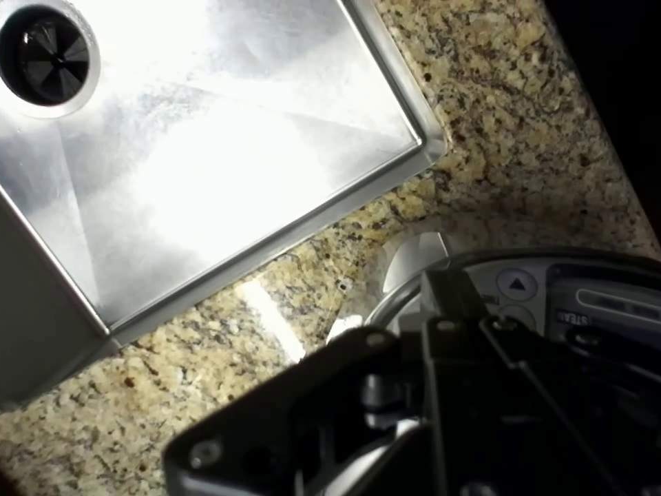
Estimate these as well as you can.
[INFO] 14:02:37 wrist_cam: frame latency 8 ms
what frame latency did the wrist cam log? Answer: 8 ms
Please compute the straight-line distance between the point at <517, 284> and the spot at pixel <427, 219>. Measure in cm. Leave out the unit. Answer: 15.5
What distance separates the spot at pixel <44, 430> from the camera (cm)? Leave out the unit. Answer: 39.2
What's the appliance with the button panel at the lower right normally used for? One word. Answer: Cooking
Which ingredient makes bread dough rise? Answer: yeast, usually
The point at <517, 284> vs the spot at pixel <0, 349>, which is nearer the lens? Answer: point at <517, 284>
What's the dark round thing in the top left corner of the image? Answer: a sink drain opening
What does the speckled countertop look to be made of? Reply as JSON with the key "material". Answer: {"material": "granite"}
